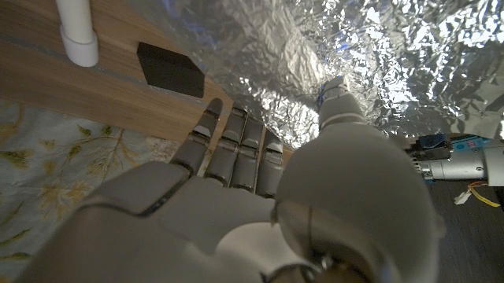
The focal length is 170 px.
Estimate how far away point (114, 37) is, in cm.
24.5
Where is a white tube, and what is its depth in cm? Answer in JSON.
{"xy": [77, 32], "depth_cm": 21.1}
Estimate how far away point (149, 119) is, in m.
0.45
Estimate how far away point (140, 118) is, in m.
0.45
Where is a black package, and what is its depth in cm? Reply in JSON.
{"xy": [169, 69], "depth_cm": 26.5}
